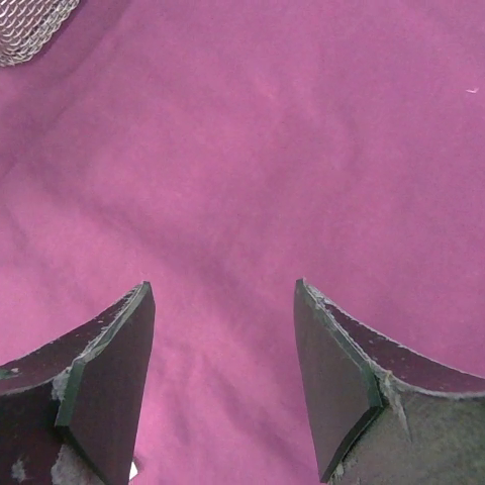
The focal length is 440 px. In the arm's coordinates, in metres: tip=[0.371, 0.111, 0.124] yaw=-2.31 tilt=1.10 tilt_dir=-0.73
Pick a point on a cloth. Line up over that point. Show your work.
Cloth: at (382, 149)
Spot straight below the gripper: (227, 311)
Gap right in the picture ≈ 0.097 m
Gap up in the picture ≈ 0.101 m
Picture right, in the arm's axes = (cos(yaw), sin(yaw)) = (cos(-2.31), sin(-2.31)) = (-0.674, -0.739)
Picture up, in the arm's axes = (-sin(yaw), cos(yaw)) = (0.739, -0.674)
Move = gap right × picture right + gap up × picture up = 0.097 × (-0.674, -0.739) + 0.101 × (0.739, -0.674) = (0.009, -0.140) m
Goal = tip + move = (0.371, 0.111) + (0.009, -0.140) = (0.380, -0.029) m
Length of the move = √(0.009² + (-0.140)²) = 0.140 m
Lined up already (within 0.02 m)? 0.140 ≥ 0.02, so no
